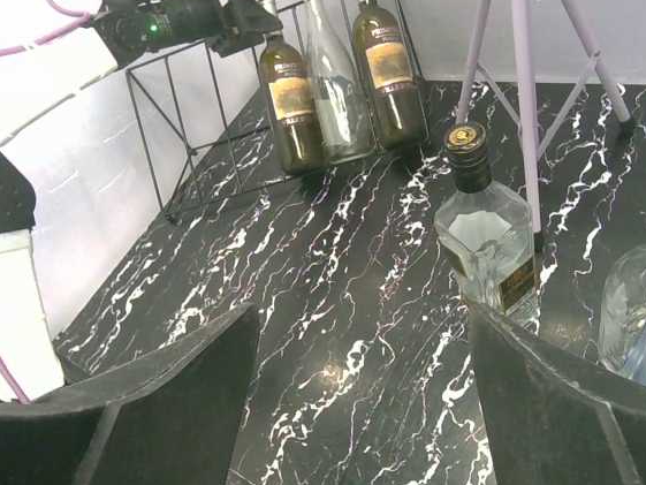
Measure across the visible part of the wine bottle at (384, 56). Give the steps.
Actual span ≈ 7.1 cm
Opposite edges: (359, 63), (405, 51)
Span in the image = sqrt((405 - 359)^2 + (63 - 51)^2) = 48 px
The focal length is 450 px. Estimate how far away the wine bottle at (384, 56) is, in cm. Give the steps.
Depth = focal length * actual span / span in the image = 450 * 7.1 / 48 = 66.6 cm
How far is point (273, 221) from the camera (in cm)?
74.9
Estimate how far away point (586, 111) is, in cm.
65.6
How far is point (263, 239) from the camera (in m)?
0.735
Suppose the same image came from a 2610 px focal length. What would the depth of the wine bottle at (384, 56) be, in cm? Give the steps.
Depth = focal length * actual span / span in the image = 2610 * 7.1 / 48 = 386.1 cm
